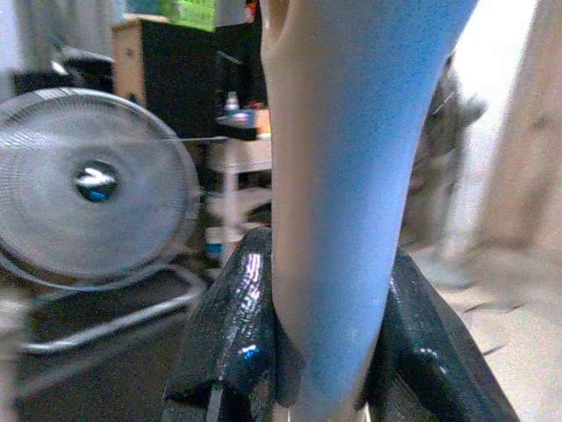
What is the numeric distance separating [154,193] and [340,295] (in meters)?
0.83

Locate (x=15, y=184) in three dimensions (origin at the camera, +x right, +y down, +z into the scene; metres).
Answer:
(-0.515, -0.051, 0.673)

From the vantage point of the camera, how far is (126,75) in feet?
3.26

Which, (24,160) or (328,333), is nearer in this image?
(328,333)

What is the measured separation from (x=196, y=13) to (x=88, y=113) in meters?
0.46

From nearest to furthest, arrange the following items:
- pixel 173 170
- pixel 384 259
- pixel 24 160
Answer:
pixel 384 259 → pixel 24 160 → pixel 173 170

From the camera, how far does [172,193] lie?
2.790ft

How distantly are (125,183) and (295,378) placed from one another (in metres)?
0.81

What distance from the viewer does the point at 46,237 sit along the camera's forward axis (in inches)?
27.29

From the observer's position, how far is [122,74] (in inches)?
39.87

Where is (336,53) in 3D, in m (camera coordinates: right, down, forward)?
(0.009, -0.027, 0.061)

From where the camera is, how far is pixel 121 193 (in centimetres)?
77.8

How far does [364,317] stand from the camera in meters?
0.06

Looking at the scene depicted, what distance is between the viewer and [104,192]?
74.4 centimetres

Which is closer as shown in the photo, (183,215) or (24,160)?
(24,160)

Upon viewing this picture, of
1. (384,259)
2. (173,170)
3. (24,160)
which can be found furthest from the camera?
(173,170)

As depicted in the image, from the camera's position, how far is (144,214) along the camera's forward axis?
31.78 inches

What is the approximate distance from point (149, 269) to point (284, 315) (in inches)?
32.60

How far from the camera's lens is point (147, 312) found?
836 mm

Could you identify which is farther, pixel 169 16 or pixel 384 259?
pixel 169 16

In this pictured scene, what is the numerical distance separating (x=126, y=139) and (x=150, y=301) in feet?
1.30

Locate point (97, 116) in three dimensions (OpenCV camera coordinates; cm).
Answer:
(-40.8, -20.6, 77.2)

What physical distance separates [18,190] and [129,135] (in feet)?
0.80
